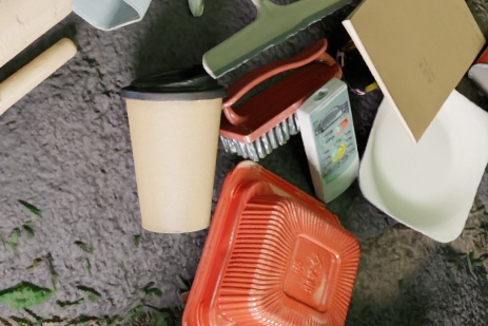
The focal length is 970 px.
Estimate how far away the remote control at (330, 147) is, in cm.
95.2
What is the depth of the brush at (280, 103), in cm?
93.4
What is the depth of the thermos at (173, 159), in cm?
85.9
